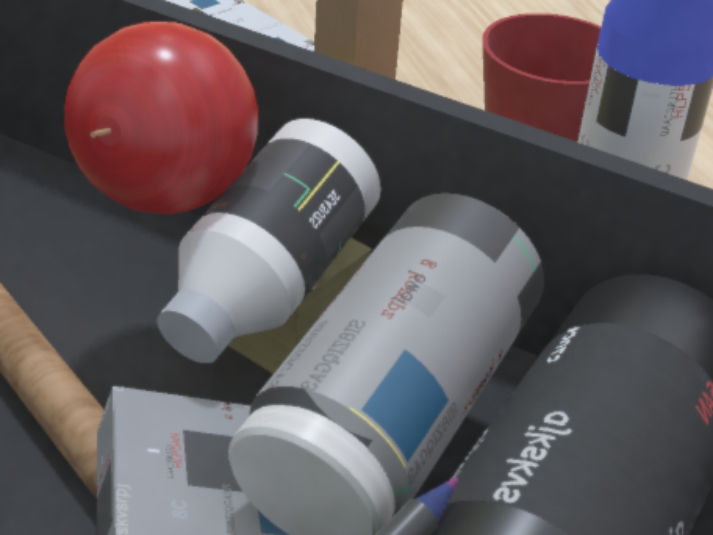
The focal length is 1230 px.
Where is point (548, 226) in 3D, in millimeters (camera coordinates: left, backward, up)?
(-89, -569, 19)

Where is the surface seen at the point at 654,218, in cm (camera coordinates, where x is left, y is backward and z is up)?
(-13.1, -53.7, 2.2)

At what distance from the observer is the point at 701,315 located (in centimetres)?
51.0

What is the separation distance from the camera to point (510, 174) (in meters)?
0.565

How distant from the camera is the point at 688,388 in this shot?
0.480 m

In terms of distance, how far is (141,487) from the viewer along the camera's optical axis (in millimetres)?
464

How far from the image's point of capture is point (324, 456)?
1.387 ft

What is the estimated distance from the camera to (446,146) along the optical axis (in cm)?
57.6

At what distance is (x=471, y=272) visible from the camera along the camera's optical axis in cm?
48.3

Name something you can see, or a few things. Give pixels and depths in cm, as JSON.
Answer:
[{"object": "bottle", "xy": [269, 238], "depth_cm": 51.6}, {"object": "box", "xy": [182, 509], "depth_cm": 46.2}]

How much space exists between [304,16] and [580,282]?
0.404 m

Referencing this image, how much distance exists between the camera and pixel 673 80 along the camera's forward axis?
1.972ft
